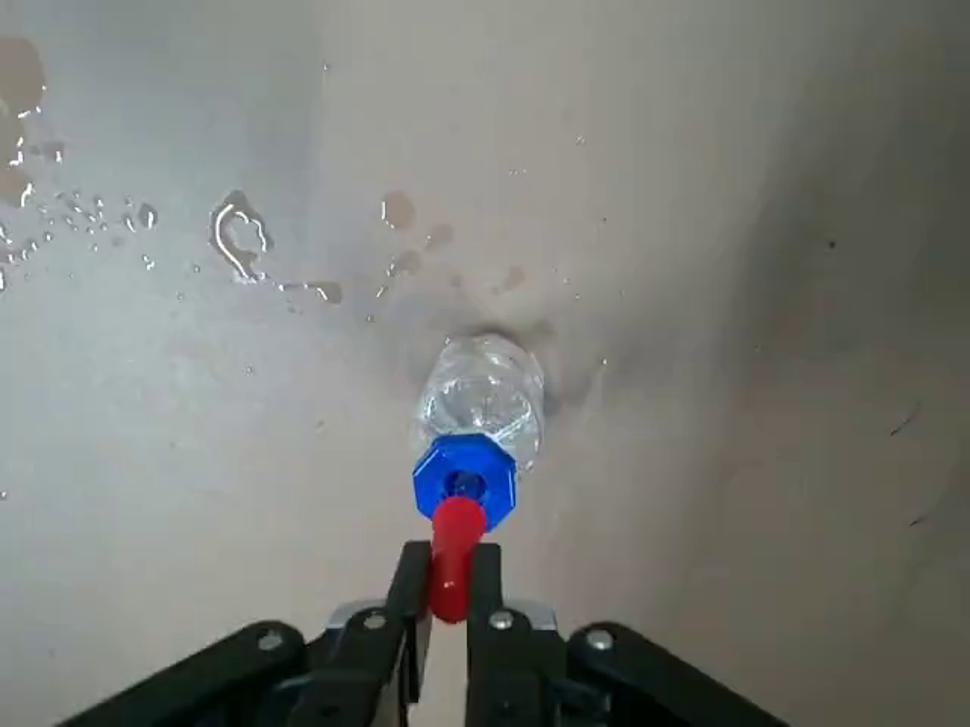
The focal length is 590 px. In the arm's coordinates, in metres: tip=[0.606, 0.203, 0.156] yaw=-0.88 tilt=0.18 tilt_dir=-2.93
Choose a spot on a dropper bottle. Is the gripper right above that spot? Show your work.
Dropper bottle: pixel (481, 397)
Going straight down, the gripper lands at: (470, 503)
Offset right in the image ≈ -0.001 m
Offset up in the image ≈ 0.018 m
Image right, in the arm's axes = (cos(yaw), sin(yaw)) = (cos(-0.88), sin(-0.88)) = (0.637, -0.771)
Image up, in the arm's axes = (-sin(yaw), cos(yaw)) = (0.771, 0.637)
Move = offset right * image right + offset up * image up = -0.001 * (0.637, -0.771) + 0.018 * (0.771, 0.637) = (0.013, 0.012) m
New position = tip + move = (0.606, 0.203) + (0.013, 0.012) = (0.619, 0.215) m
Distance to move = sqrt(0.013^2 + 0.012^2) = 0.018 m
Lined up (within 0.02 m)? 0.018 < 0.02, so yes
